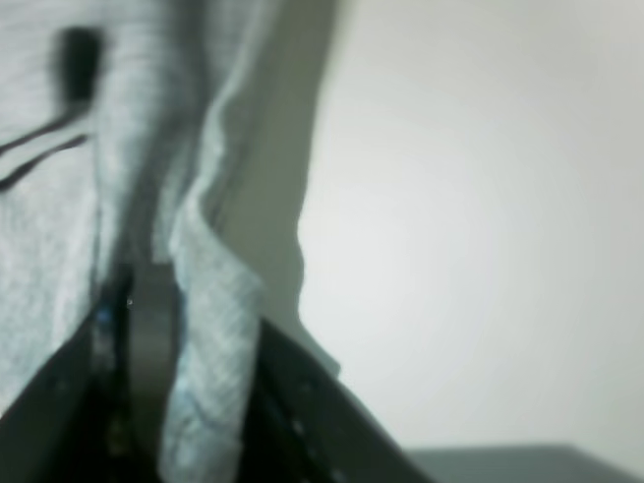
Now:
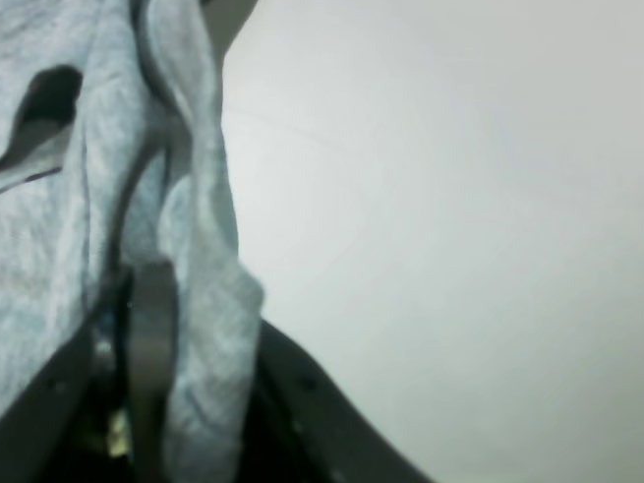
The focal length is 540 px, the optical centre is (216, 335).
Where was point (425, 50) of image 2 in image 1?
out of view
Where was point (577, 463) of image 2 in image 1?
out of view
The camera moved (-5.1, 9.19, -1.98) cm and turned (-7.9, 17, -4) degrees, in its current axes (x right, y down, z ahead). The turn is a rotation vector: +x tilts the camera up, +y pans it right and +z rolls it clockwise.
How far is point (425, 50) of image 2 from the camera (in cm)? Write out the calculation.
In image 1: out of view, so can't triangulate
Depth ≈ 13.4 cm
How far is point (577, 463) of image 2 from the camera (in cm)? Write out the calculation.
In image 1: out of view, so can't triangulate
Depth ≈ 14.3 cm
